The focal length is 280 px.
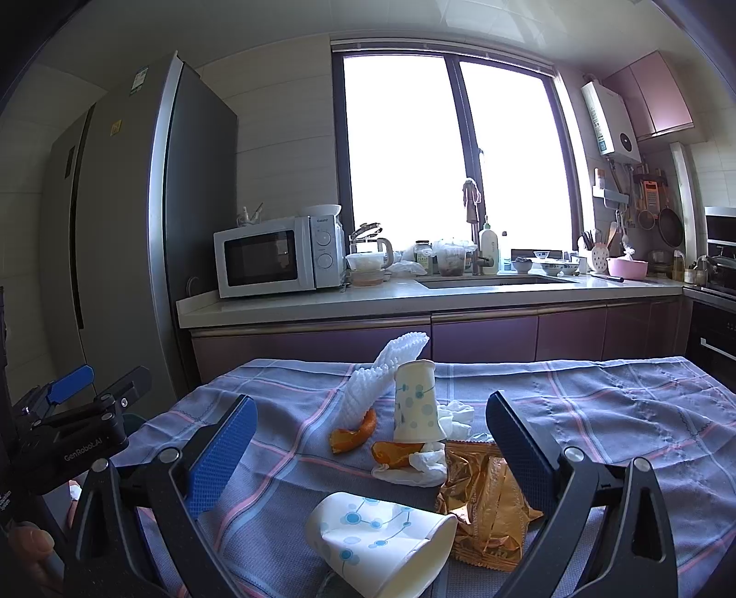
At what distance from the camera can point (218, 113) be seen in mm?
867

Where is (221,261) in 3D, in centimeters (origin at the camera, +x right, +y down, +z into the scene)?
(-53.9, -21.2, 90.4)

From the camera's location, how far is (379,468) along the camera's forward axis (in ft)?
0.761

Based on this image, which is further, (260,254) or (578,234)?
(578,234)

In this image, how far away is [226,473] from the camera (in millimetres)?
79

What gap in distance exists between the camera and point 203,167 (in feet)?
2.774

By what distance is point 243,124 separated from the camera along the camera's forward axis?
108.7 centimetres

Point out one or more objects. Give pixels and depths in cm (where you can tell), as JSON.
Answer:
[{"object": "plaid cloth-covered table", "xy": [622, 413]}, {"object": "gold wrapper", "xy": [482, 502], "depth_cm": 15.8}, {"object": "upside-down paper cup", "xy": [416, 402], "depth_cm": 25.0}]

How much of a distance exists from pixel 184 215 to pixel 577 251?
1988 millimetres

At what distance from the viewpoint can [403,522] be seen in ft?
0.455

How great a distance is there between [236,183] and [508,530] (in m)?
1.508

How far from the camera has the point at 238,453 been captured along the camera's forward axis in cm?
9.0

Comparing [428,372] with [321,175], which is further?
[321,175]

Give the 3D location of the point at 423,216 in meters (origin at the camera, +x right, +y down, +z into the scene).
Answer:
(0.266, -0.520, 1.338)

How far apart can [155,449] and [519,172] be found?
181.4 cm

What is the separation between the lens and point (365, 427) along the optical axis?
295 millimetres

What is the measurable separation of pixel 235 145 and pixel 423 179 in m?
0.981

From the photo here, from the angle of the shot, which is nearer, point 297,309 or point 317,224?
point 297,309
